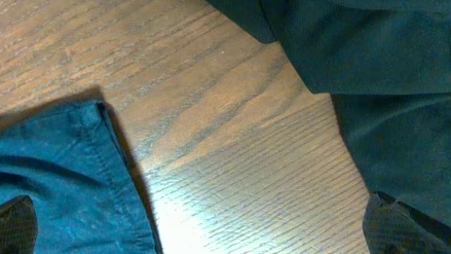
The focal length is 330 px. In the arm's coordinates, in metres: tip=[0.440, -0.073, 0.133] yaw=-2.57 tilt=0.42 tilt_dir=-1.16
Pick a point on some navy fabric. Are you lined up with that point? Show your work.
Navy fabric: at (52, 160)
Where the gripper would land: (183, 146)
Gap right in the picture ≈ -0.091 m
Gap up in the picture ≈ -0.009 m
Picture right, in the arm's axes = (cos(yaw), sin(yaw)) = (cos(-2.57), sin(-2.57)) = (-0.841, -0.541)
Picture up, in the arm's axes = (-sin(yaw), cos(yaw)) = (0.541, -0.841)
Move = gap right × picture right + gap up × picture up = -0.091 × (-0.841, -0.541) + (-0.009) × (0.541, -0.841) = (0.072, 0.057) m
Target = tip + move = (0.440, -0.073) + (0.072, 0.057) = (0.512, -0.016) m
Distance to move = √(0.072² + 0.057²) = 0.092 m
Lined up (within 0.02 m)? 0.092 ≥ 0.02, so no
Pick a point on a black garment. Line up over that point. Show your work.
Black garment: at (392, 11)
Where the gripper would land: (183, 146)
Gap right in the picture ≈ 0.129 m
Gap up in the picture ≈ 0.089 m
Picture right, in the arm's axes = (cos(yaw), sin(yaw)) = (cos(-2.57), sin(-2.57)) = (-0.841, -0.541)
Picture up, in the arm's axes = (-sin(yaw), cos(yaw)) = (0.541, -0.841)
Move = gap right × picture right + gap up × picture up = 0.129 × (-0.841, -0.541) + 0.089 × (0.541, -0.841) = (-0.060, -0.145) m
Target = tip + move = (0.440, -0.073) + (-0.060, -0.145) = (0.380, -0.218) m
Distance to move = √((-0.060)² + (-0.145)²) = 0.157 m
Lined up before moving (within 0.02 m)? 0.157 ≥ 0.02, so no
